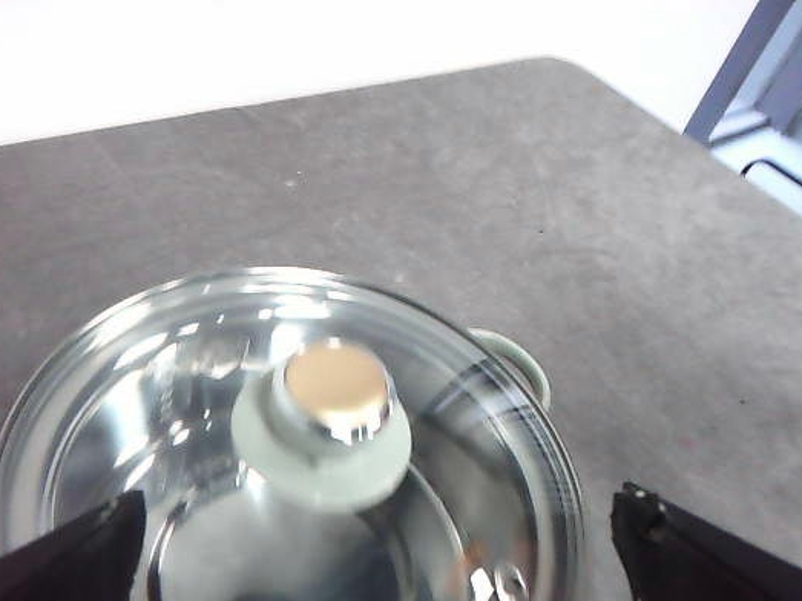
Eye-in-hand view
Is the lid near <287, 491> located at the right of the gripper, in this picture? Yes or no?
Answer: no
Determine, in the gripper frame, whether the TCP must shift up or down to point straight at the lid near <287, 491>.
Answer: Go down.
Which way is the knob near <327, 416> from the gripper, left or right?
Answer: Left for the knob near <327, 416>.
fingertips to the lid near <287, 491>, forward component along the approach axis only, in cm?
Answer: Roughly 11.0 centimetres.
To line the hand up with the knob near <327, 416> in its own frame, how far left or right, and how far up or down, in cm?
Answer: Move 2.0 centimetres left and 3.2 centimetres down.
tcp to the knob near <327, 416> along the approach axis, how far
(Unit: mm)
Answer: 114 millimetres more.
